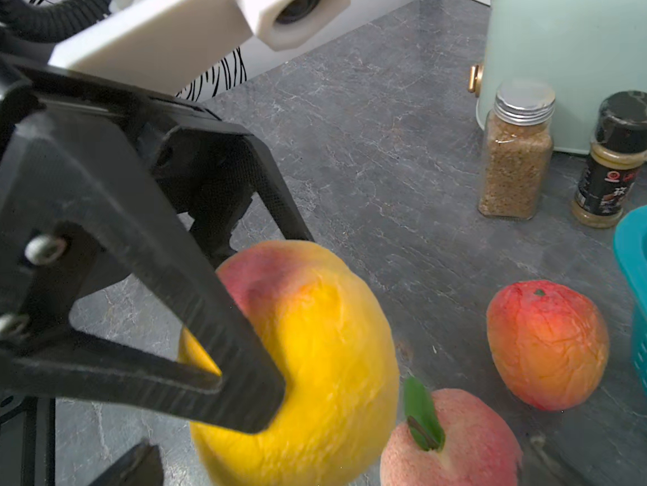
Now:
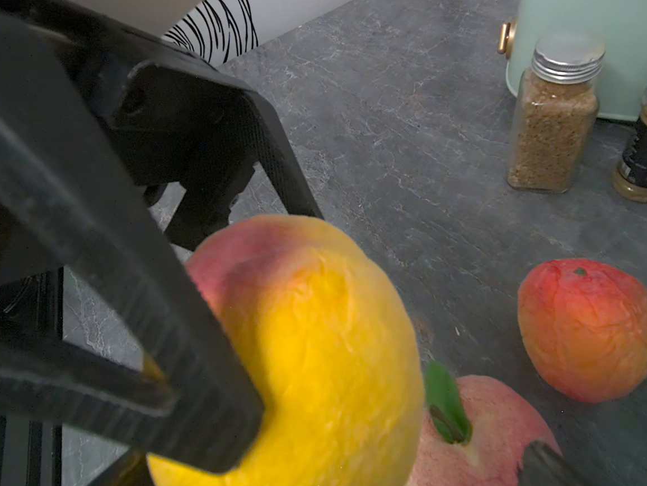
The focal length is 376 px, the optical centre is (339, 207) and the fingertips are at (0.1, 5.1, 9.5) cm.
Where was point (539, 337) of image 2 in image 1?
[505, 353]
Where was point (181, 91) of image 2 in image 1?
[197, 144]
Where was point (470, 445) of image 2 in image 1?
[443, 451]
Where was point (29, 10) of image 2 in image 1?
[86, 93]
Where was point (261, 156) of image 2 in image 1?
[260, 191]
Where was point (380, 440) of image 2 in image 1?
[367, 406]
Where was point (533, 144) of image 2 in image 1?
[498, 177]
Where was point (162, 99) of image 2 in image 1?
[183, 152]
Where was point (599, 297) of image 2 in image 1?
[553, 315]
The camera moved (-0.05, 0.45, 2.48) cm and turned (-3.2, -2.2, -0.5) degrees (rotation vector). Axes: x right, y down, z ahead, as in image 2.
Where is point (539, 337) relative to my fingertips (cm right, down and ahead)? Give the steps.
Match in image 1: (505, 353)
Lens distortion: small
Without the rotation = (505, 353) rotated by (3.2, 2.2, 0.5) degrees = (518, 333)
Shift in x = 518 - 539 = -21 px
Pixels from centre = 518 - 339 = 179 px
Depth = (focal length * move right - pixels from centre * move ahead) / shift = (376 * (-0.05) - 179 * 2.48) / (-21) = (-18.8 - 443.92) / (-21) = -462.72 / (-21) = 22.0 cm
Right of the camera ≈ 11.7 cm
Down from the camera ≈ 7.1 cm
From the fingertips = (right, down, depth) - fingertips = (11.7, 7.1, 22.0) - (0.1, 5.1, 9.5) = (11.6, 2.0, 12.5) cm
Would closing now pinch that exact spot? no
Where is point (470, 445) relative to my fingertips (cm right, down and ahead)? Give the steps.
Match in image 1: (443, 451)
Lens distortion: small, but non-square pixels can throw off triangulation
Depth by eye ≈ 17.6 cm
Right of the camera ≈ 6.2 cm
Down from the camera ≈ 10.4 cm
From the fingertips = (right, down, depth) - fingertips = (6.2, 10.4, 17.6) - (0.1, 5.1, 9.5) = (6.1, 5.3, 8.1) cm
Would closing now pinch that exact spot? no
